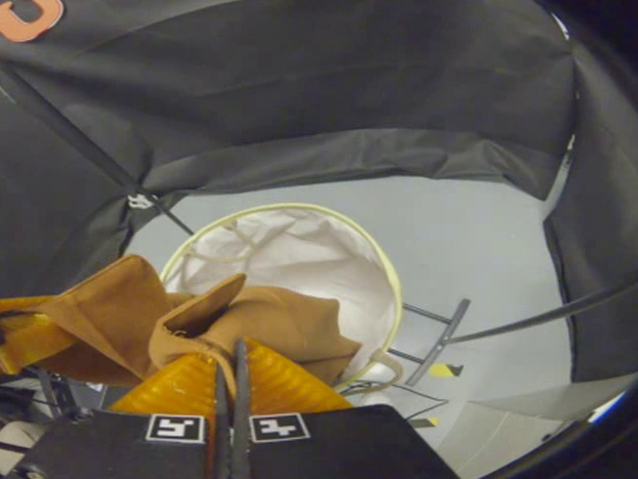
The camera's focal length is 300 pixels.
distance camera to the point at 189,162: 35.3 inches
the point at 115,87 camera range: 21.1 inches
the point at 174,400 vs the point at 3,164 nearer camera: the point at 174,400
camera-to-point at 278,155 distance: 38.1 inches
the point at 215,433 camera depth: 2.6 inches
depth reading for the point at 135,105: 24.7 inches
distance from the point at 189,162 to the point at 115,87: 16.1 inches
